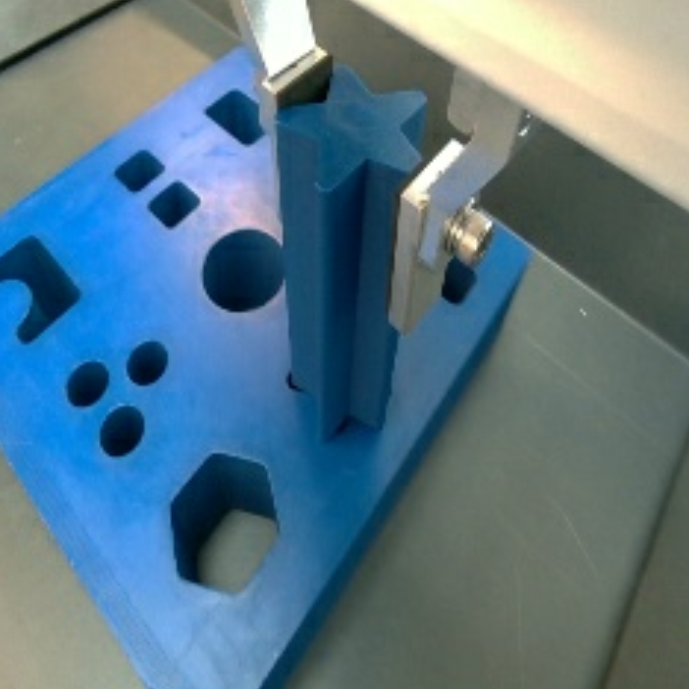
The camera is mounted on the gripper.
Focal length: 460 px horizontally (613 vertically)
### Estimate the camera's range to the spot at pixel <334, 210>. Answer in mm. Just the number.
112

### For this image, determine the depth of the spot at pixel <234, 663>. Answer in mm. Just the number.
153

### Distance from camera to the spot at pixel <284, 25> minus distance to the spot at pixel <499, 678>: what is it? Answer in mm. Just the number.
-81

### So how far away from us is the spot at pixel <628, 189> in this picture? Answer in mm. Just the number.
270

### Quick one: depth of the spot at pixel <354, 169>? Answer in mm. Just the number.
111

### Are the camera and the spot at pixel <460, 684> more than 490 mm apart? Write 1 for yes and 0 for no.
0

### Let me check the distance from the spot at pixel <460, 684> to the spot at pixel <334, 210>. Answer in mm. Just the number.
170

